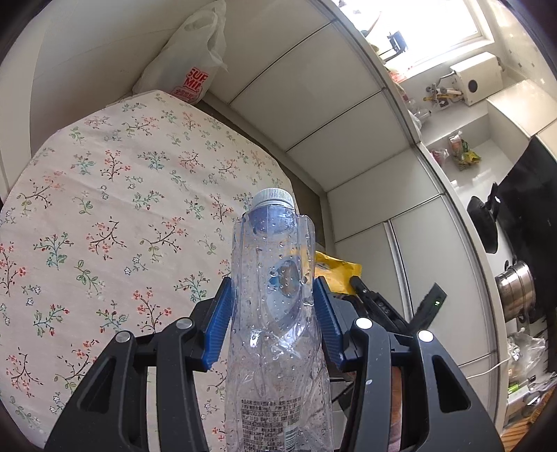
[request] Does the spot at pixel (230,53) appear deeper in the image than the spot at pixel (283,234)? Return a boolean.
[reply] True
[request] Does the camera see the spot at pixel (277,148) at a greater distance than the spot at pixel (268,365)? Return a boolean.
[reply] True
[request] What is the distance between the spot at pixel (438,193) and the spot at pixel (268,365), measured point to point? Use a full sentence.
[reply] From the spot at pixel (438,193) to the spot at pixel (268,365) it is 107.1 cm.
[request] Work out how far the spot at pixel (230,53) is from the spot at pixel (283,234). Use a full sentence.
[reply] The direct distance between the spot at pixel (230,53) and the spot at pixel (283,234) works out to 95.0 cm.
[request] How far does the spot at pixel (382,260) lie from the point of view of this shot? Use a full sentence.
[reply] Seen from the camera, the spot at pixel (382,260) lies at a depth of 88.1 cm.
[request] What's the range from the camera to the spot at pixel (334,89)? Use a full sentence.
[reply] From where the picture was taken, the spot at pixel (334,89) is about 80.0 cm away.
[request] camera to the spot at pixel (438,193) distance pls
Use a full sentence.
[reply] The distance between the camera and the spot at pixel (438,193) comes out to 78.2 cm.
